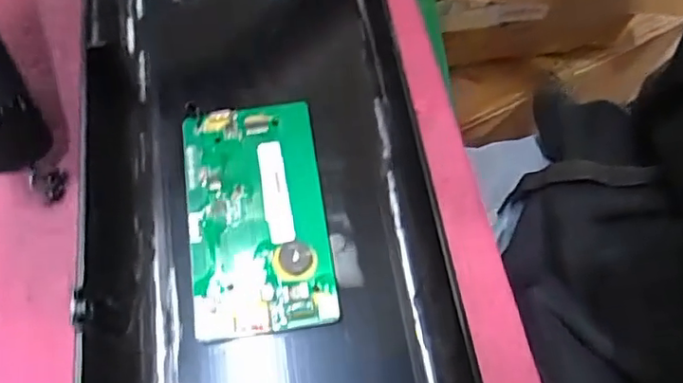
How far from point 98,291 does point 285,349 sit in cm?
8.5

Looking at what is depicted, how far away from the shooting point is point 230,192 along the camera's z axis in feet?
0.89

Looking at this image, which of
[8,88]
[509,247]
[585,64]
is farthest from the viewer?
[585,64]

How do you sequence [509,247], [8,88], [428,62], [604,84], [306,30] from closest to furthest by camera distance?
1. [8,88]
2. [428,62]
3. [306,30]
4. [509,247]
5. [604,84]

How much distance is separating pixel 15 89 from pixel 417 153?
6.87 inches

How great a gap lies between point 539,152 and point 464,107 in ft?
1.34

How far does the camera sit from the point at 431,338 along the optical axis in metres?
0.25

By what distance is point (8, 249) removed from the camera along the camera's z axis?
26.8cm

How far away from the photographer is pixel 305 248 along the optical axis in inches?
9.96

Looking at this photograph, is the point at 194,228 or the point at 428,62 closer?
the point at 194,228

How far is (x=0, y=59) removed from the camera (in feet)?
0.77

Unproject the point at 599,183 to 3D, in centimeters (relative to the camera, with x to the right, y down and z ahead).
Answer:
(18.4, -0.6, 42.5)

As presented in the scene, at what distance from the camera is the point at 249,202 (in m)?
0.27

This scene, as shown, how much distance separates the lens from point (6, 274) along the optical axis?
0.26 metres

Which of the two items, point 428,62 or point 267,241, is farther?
point 428,62

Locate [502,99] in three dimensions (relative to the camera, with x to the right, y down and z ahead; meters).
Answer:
(0.244, -0.140, 0.904)

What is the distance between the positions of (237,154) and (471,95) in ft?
2.28

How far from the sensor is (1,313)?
0.26 m

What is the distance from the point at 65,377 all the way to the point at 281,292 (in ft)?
0.31

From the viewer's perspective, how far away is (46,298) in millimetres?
260

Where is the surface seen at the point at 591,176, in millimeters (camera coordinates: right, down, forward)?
(179, -11, 426)

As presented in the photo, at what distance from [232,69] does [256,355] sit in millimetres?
198

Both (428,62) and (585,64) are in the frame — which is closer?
(428,62)
